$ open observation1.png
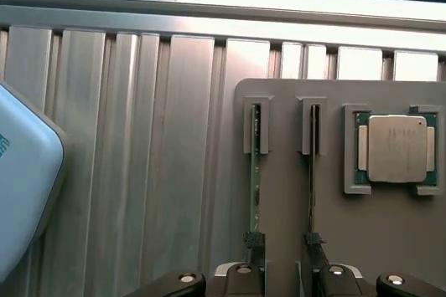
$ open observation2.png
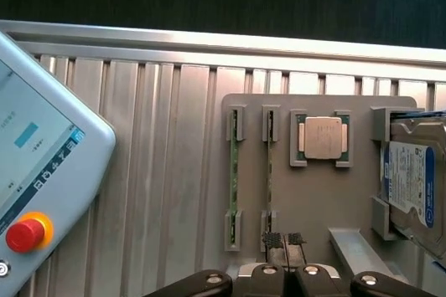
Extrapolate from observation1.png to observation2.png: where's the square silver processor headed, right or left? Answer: left
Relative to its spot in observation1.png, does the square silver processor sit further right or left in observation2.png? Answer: left
